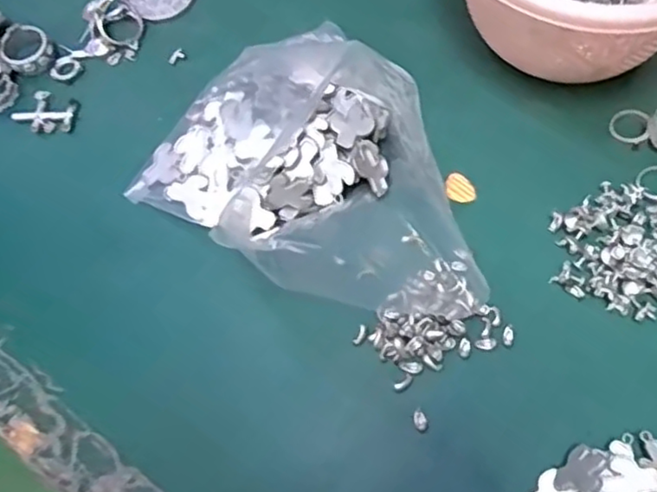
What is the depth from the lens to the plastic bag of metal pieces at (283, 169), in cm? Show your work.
Edge pixels: (179, 119), (488, 298)
True size across the line of sight ~ 17.8 cm
Size in pixels = sqrt((488 - 179)**2 + (298 - 119)**2) = 357 px
Focal length ~ 650 px
Distance from the camera = focal length * true size / size in pixels = 650 * 17.8 / 357 = 32.4 cm
